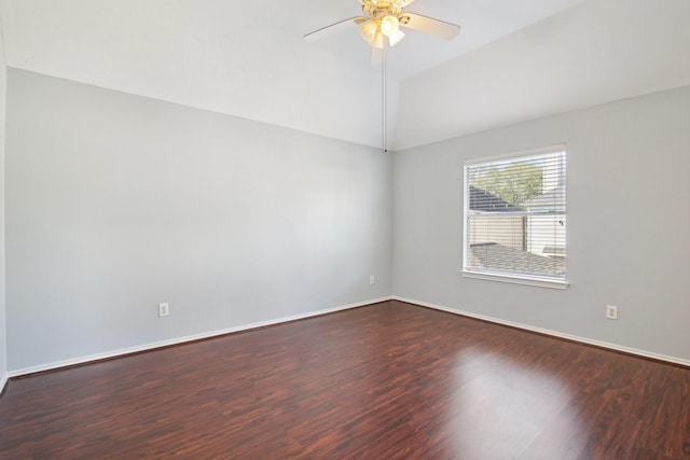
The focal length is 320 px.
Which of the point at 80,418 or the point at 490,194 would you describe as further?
the point at 490,194

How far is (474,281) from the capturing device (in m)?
4.16

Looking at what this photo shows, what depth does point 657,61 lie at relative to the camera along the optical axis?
2633 mm

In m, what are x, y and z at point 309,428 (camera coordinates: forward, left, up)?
(1.89, 0.21, -1.17)

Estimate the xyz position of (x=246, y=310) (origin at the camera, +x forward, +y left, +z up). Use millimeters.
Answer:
(3646, 1128, -924)

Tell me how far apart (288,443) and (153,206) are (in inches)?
96.0

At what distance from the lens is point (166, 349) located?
121 inches

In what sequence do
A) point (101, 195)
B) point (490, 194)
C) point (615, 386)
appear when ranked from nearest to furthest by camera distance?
point (615, 386) → point (101, 195) → point (490, 194)

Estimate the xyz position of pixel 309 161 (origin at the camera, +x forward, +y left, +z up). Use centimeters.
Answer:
(417, 46, 90)

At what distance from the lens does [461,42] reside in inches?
122

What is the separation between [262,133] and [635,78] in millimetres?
3643

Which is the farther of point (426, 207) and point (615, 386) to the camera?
point (426, 207)

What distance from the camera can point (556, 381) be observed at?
2.43 metres

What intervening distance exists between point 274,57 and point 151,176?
1.65m

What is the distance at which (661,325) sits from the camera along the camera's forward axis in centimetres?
282

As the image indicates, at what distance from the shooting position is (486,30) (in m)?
2.91

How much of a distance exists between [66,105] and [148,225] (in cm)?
116

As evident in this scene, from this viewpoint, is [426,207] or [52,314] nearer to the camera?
[52,314]

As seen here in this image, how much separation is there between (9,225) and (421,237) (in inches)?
173

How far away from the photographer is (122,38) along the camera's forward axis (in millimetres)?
2568

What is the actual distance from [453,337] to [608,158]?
2331 mm

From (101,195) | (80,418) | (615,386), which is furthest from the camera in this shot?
(101,195)

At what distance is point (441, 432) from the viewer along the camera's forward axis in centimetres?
183
